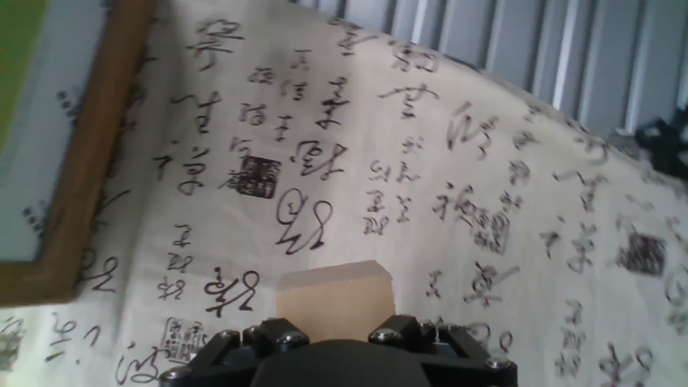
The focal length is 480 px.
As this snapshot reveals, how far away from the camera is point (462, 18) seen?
397 millimetres

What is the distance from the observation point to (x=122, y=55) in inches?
14.47

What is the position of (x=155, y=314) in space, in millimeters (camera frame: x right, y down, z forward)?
(-142, 93, 361)

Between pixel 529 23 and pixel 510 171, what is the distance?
0.125 m

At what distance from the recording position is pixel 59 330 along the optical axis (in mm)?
354

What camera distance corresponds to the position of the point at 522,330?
0.383m

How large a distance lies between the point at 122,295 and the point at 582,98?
0.393m

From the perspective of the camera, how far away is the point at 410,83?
0.379m

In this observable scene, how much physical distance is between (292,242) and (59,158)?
0.176 m

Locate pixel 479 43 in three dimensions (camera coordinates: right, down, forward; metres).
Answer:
(0.108, -0.119, 0.397)

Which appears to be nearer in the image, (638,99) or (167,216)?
(167,216)

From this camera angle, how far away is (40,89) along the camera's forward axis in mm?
327

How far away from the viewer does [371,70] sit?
379 millimetres

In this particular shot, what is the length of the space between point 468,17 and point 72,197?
0.335 meters

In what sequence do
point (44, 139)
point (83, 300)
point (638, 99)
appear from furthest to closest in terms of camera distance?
point (638, 99) > point (83, 300) > point (44, 139)

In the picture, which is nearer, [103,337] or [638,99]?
[103,337]

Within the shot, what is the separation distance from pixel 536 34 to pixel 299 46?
7.69 inches

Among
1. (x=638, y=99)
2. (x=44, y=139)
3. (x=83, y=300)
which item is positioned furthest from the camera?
(x=638, y=99)

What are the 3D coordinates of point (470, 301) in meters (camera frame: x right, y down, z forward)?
(0.096, 0.088, 0.381)

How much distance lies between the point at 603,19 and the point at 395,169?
0.713ft

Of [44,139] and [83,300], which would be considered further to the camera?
[83,300]

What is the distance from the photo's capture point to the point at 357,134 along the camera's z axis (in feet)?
1.253

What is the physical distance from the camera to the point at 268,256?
37.1 cm
